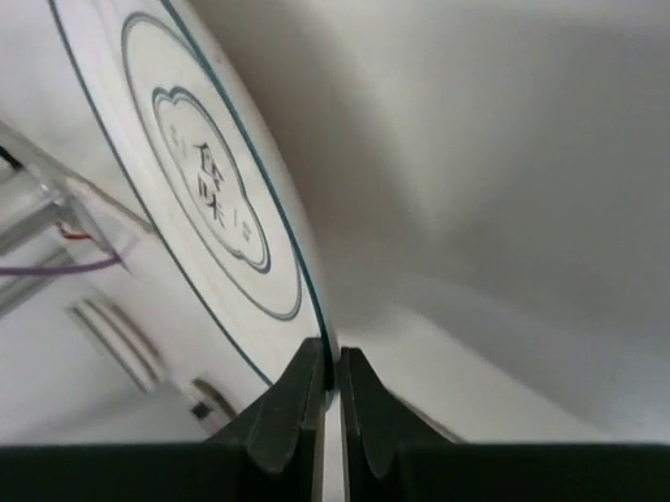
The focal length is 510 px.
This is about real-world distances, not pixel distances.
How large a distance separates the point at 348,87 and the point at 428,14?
30mm

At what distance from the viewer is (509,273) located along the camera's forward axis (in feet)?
0.398

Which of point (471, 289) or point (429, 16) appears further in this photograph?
point (471, 289)

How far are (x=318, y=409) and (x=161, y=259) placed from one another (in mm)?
314

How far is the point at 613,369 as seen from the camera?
11.6 cm

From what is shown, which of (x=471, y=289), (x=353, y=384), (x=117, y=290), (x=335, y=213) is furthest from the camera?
(x=117, y=290)

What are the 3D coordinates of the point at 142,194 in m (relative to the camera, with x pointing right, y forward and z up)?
(-0.091, 0.243, 0.026)

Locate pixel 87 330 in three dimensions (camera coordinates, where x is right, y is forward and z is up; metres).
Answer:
(-0.391, 0.802, -0.127)

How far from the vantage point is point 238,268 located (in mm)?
214

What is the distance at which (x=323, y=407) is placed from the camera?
0.094 m

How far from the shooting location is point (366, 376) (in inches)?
4.40

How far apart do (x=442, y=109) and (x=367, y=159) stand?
0.030 meters

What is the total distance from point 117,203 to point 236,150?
24.9 cm

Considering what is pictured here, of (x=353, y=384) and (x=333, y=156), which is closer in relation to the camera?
(x=353, y=384)

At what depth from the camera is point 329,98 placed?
12.7 centimetres

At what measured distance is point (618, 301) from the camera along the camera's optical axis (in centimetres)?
10.3

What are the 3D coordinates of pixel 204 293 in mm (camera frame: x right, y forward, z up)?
(-62, 244, -20)

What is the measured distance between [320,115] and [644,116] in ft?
0.252

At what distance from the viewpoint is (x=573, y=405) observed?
0.442ft

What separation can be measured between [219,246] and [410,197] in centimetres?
11.5

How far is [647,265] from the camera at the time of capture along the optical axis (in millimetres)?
93

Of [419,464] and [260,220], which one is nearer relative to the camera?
[419,464]

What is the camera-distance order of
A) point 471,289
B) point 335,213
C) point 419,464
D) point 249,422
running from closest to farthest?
point 419,464 → point 249,422 → point 471,289 → point 335,213
